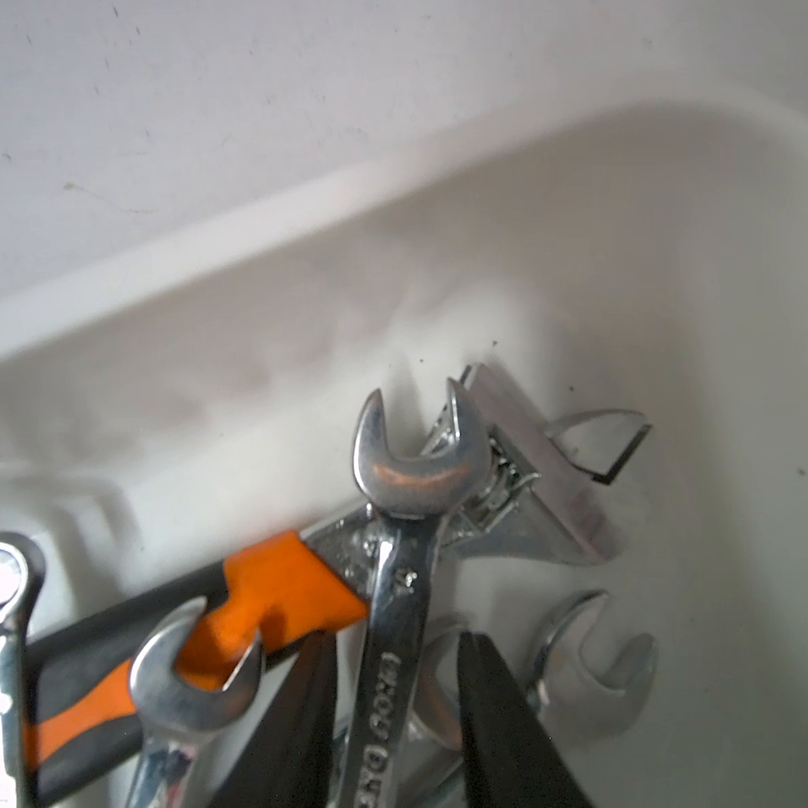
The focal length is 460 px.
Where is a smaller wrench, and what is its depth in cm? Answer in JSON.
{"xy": [184, 714], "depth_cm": 8.6}
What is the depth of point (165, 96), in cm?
11.0
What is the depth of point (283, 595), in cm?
9.6
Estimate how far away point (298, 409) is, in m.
0.111
